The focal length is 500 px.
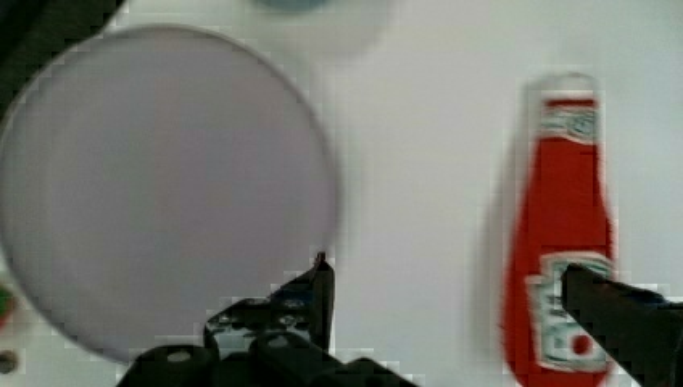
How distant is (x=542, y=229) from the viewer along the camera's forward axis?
12.82 inches

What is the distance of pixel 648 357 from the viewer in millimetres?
124

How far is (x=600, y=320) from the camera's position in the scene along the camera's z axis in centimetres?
14.9

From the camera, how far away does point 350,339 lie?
1.086 feet

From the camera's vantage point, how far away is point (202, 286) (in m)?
0.32

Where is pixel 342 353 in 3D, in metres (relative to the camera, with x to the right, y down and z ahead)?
(-0.005, 0.110, 0.331)

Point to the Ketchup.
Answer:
(564, 234)

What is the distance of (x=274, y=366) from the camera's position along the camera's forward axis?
0.312 ft

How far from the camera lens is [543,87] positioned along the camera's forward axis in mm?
331

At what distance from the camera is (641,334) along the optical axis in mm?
127

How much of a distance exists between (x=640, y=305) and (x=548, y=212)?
8.10 inches

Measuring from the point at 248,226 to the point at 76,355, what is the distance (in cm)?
13.8

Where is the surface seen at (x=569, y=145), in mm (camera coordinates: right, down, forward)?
(144, -28, 327)
